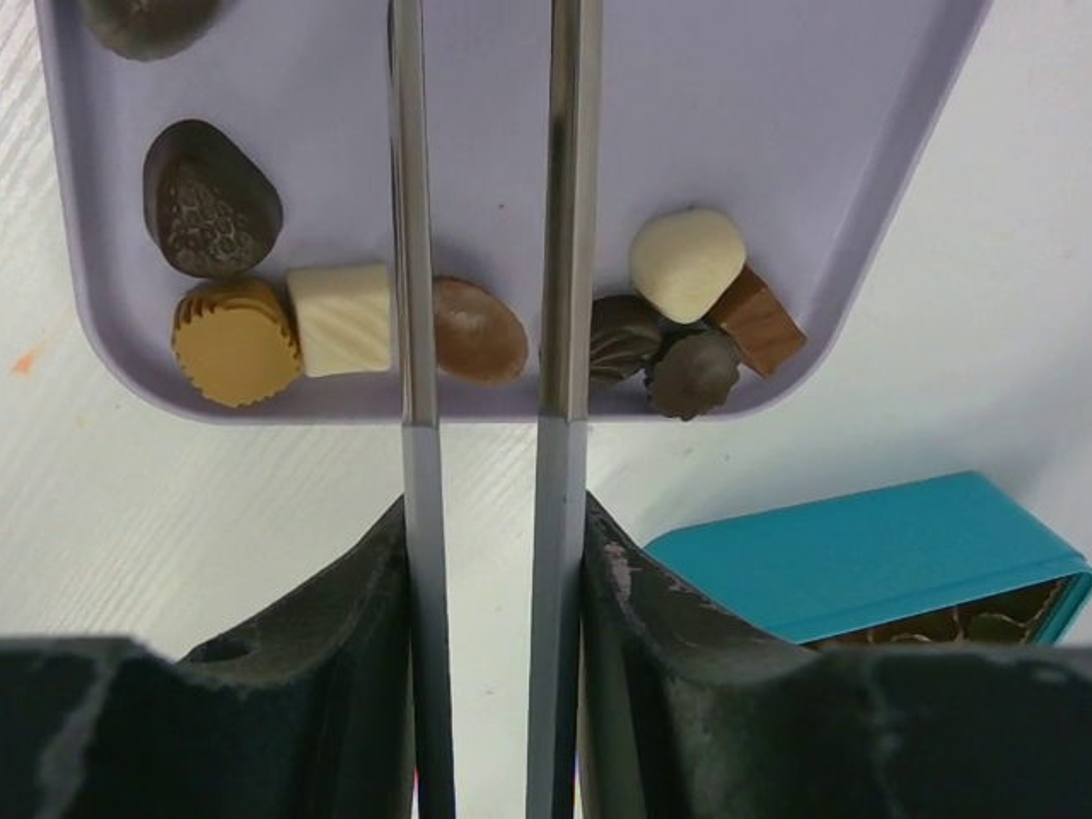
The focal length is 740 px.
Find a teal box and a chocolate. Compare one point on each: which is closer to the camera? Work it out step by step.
Teal box: at (828, 567), depth: about 28.0 cm
Chocolate: at (210, 197), depth: about 16.0 cm
Depths: 16.0 < 28.0
Answer: chocolate
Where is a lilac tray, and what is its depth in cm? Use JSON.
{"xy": [773, 98], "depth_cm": 20.0}
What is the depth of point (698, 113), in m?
0.197
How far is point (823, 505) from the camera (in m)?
0.308
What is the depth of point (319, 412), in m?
0.203
